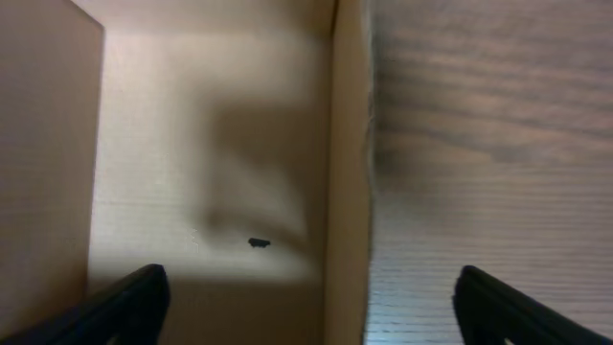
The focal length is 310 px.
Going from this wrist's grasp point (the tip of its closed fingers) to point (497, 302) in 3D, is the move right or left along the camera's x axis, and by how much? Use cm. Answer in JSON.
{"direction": "right", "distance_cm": 4.6}

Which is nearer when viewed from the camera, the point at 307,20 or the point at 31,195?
the point at 31,195

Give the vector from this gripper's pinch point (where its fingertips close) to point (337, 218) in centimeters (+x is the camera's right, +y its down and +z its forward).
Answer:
(1.5, -1.2, 5.6)

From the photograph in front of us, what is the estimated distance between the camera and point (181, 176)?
178 mm

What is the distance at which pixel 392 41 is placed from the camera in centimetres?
18.3

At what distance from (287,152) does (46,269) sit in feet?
0.428

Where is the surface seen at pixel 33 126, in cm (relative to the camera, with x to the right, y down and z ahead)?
(-12.1, -2.0, 13.6)

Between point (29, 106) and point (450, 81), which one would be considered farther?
point (450, 81)

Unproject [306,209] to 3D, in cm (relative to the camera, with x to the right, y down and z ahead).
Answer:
(-0.2, 2.0, 17.7)

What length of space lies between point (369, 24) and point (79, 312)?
0.188 metres

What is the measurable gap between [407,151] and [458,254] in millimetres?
64

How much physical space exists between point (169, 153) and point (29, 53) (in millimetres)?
73

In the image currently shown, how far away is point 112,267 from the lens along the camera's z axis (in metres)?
0.175

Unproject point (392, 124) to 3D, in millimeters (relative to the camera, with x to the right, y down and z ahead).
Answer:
(48, -28, 180)

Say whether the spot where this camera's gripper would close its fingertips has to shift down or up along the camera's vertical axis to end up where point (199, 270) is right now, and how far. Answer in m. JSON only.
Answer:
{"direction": "down", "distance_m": 0.021}

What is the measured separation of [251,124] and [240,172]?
0.028m

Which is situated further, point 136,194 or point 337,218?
point 136,194

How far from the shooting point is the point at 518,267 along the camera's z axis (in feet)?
0.571

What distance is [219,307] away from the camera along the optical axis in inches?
6.82

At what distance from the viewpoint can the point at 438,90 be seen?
0.594ft

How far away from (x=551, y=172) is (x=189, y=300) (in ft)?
0.717

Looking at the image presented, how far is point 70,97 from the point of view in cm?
15.7

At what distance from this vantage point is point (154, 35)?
7.25 inches

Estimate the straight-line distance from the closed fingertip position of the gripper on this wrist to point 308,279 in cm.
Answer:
8.3

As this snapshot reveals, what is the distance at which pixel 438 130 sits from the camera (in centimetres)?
18.0
